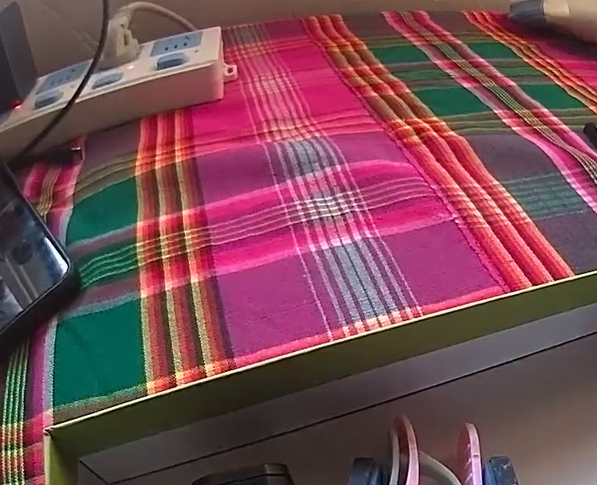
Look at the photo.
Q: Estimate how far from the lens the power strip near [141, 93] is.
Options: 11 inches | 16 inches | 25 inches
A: 11 inches
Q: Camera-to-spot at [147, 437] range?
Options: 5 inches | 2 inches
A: 5 inches
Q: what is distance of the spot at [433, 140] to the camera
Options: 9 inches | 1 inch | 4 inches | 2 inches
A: 9 inches
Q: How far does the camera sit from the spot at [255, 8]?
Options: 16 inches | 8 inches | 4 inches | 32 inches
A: 16 inches
